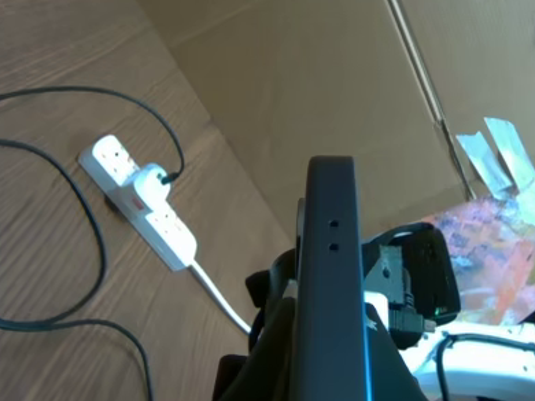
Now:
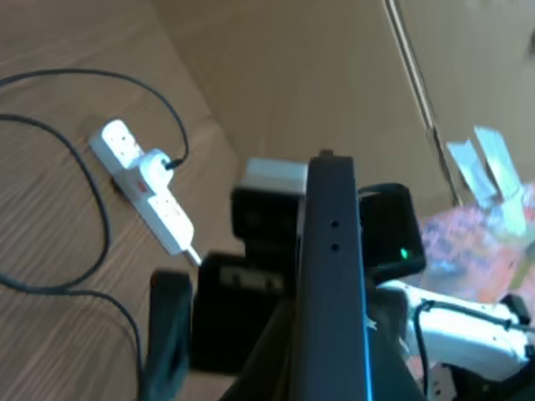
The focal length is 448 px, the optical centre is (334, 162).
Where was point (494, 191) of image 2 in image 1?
[508, 182]
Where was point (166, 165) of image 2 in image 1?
[162, 179]
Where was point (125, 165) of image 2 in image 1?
[119, 182]
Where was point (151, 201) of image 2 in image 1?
[149, 218]
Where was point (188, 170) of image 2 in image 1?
[187, 182]
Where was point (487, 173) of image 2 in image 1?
[500, 164]
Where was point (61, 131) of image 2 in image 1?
[48, 151]
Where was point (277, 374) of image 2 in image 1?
on the gripper
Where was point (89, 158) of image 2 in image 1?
[81, 178]
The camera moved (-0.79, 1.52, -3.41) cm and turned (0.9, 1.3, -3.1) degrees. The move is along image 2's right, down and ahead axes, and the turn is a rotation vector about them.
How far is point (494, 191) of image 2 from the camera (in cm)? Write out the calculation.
In image 1: (508, 182)
Lens distortion: small
With the camera's turn undone = (508, 182) rotated by (-0.9, -1.3, 3.1) degrees = (495, 198)
Disparity in y = 198 - 191 = 7 px, too small to triangulate
Depth ~ 108.4 cm
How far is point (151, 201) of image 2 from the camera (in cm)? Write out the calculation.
In image 1: (149, 218)
Lens distortion: small
With the camera's turn undone = (149, 218) rotated by (-0.9, -1.3, 3.1) degrees = (134, 215)
Disparity in x = 134 - 151 = -17 px
Pixels from centre = 134 - 334 = -200 px
Depth = (focal length * move right - pixels from centre * move ahead) / disparity = (448 * (-0.79) - (-200) * (-3.41)) / (-17) = (-353.92 - 682) / (-17) = -1035.92 / (-17) = 60.9 cm
